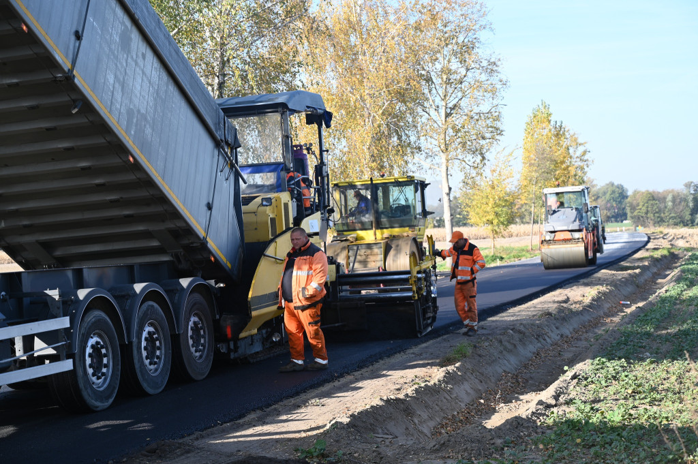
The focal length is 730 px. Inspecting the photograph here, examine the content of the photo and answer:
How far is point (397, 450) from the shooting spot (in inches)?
232

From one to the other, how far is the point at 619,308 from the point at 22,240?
48.8 feet

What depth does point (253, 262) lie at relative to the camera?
9.65m

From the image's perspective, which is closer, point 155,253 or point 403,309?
point 155,253

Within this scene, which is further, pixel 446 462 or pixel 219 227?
pixel 219 227

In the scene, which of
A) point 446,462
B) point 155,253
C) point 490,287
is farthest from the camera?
point 490,287

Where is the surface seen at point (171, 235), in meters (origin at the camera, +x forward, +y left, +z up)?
(8.20, 2.01, -0.04)

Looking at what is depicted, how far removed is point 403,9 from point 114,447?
22855mm

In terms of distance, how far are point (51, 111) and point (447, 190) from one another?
25.6 metres

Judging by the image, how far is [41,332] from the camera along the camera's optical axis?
6266mm

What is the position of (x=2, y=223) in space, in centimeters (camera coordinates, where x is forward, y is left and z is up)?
(785, 375, 10)

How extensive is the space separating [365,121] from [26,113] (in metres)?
18.9

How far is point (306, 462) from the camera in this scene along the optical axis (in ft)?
17.2

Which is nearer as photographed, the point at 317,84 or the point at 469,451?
the point at 469,451

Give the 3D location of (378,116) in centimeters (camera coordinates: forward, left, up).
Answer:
(2478, -101, 393)

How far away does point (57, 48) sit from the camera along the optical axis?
5.58 m

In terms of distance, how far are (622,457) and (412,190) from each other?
325 inches

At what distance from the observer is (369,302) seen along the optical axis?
11547 mm

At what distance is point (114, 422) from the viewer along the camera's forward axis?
6641mm

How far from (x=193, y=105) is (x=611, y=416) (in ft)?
17.4

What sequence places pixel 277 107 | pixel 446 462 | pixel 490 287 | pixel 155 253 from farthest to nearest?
pixel 490 287 → pixel 277 107 → pixel 155 253 → pixel 446 462

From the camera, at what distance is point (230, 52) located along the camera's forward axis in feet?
58.6

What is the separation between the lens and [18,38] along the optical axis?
5.39 meters
